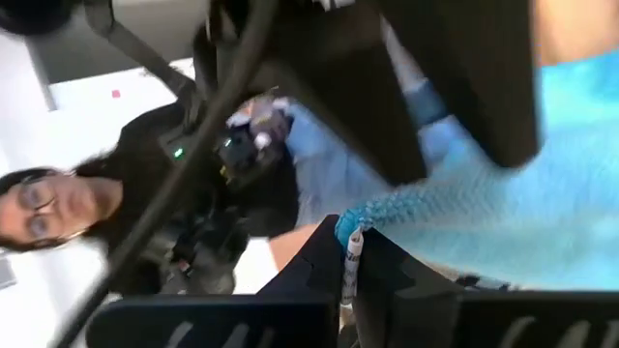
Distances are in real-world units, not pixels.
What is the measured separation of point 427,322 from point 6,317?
3828mm

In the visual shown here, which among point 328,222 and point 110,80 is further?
point 110,80

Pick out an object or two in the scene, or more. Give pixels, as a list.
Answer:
- person [40,213]

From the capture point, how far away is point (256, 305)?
3.5 centimetres

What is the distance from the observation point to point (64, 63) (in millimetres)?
3211

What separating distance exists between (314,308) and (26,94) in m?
4.11

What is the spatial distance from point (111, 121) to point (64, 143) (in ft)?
1.53

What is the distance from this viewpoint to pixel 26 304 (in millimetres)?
2663

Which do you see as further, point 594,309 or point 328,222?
point 328,222

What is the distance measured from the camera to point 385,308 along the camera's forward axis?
2.43 inches

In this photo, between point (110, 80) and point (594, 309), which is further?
point (110, 80)

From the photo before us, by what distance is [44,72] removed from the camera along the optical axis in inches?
125.36

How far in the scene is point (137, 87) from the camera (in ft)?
11.08

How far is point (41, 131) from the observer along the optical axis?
9.773ft

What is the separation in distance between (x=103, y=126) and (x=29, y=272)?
1.47 m

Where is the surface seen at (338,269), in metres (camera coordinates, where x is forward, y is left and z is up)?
(0.069, -0.005, -0.021)

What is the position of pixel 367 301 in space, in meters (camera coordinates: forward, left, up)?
(0.074, -0.013, -0.030)

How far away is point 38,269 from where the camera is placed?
8.905 feet
